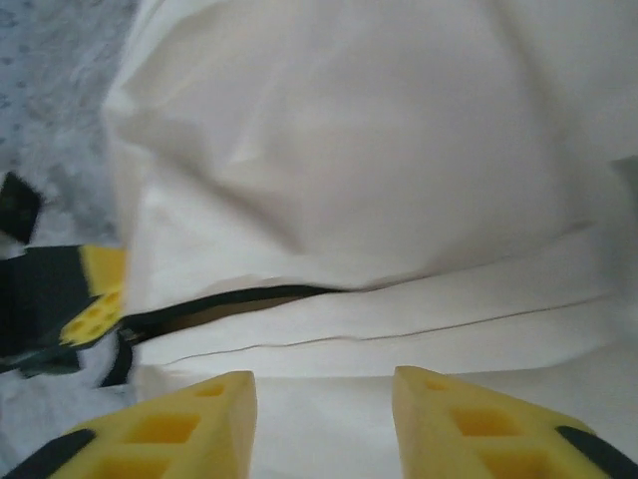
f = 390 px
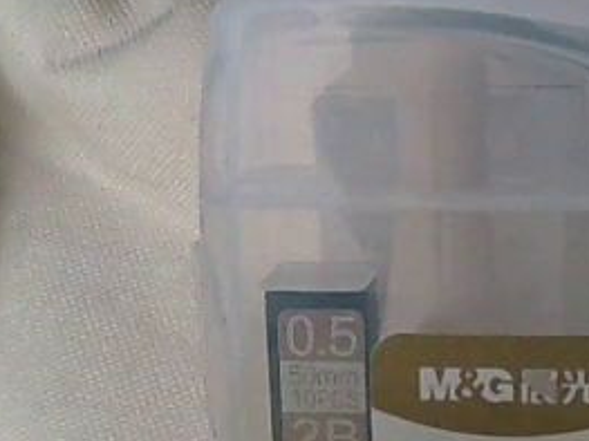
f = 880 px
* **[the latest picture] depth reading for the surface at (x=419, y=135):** 8 cm.
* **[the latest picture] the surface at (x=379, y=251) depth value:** 8 cm.
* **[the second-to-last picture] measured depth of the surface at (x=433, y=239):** 14 cm.
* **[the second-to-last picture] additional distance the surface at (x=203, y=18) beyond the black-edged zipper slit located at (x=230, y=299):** 4 cm.
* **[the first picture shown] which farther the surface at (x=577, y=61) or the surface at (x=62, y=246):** The surface at (x=62, y=246).
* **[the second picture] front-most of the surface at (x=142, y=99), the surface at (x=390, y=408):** The surface at (x=390, y=408).
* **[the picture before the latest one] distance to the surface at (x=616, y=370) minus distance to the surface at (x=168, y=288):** -6 cm.
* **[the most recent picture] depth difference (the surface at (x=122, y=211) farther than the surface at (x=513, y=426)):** 8 cm.
